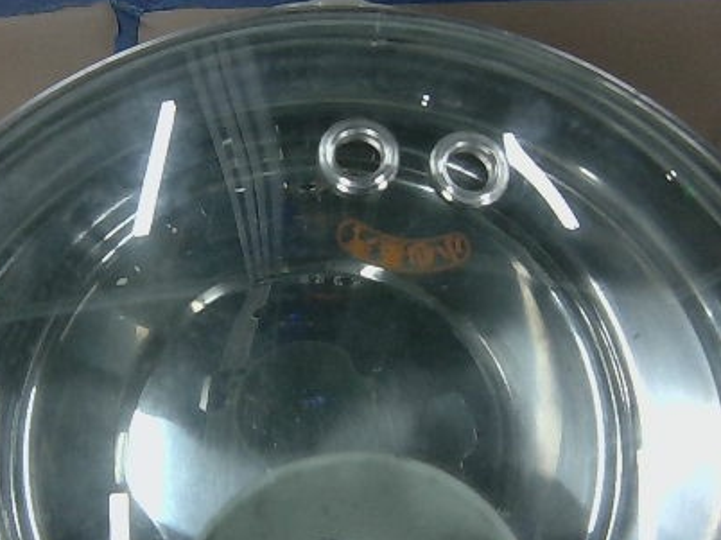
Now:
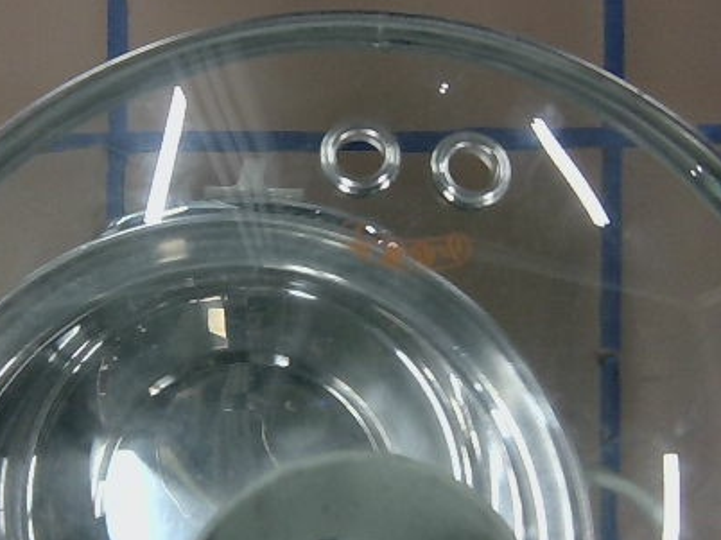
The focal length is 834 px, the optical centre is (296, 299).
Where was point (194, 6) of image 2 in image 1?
out of view
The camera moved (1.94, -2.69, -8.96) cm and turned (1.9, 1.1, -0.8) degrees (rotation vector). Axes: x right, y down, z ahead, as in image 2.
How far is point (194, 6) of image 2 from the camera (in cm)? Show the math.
Same point in image 1: out of view, so can't triangulate
Depth ≈ 40.2 cm
